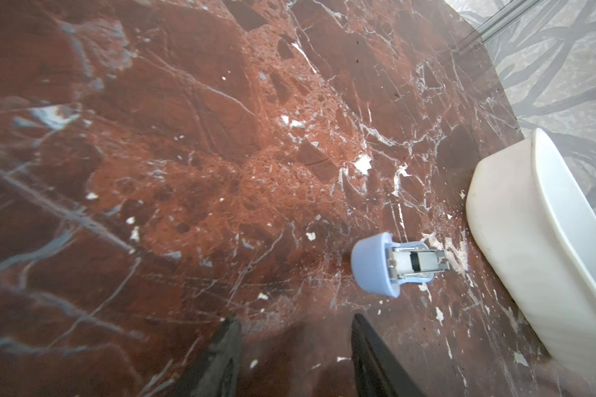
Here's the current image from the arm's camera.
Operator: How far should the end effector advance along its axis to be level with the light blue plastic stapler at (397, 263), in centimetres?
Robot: 4.8 cm
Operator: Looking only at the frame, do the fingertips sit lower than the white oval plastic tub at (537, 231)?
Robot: yes
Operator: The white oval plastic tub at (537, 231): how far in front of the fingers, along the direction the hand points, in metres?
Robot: 0.092 m
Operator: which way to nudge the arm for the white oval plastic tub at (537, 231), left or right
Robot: right
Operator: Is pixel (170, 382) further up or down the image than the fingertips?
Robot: down
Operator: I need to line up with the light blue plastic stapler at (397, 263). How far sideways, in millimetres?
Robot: 66 mm right
